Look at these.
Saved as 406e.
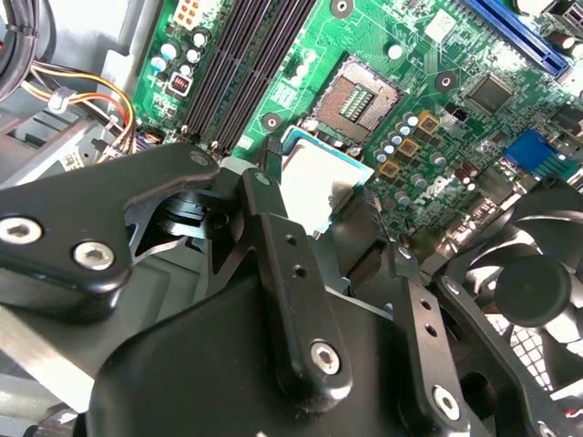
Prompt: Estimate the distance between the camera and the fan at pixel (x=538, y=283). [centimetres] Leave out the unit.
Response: 17.0

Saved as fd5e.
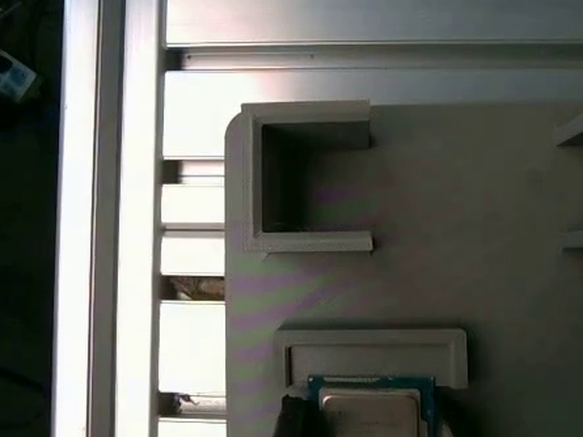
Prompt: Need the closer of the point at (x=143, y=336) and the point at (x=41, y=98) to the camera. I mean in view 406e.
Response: point at (x=143, y=336)

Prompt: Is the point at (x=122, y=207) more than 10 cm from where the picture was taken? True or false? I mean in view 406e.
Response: false

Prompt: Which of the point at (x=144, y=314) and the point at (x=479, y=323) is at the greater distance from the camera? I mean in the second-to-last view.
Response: point at (x=144, y=314)

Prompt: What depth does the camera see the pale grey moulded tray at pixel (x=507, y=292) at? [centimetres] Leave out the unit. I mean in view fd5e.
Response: 15.8

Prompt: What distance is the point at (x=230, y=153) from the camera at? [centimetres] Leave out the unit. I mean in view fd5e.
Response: 17.3

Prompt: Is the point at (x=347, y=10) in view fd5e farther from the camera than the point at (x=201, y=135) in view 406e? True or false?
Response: false

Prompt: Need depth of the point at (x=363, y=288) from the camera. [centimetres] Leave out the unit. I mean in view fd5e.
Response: 16.5

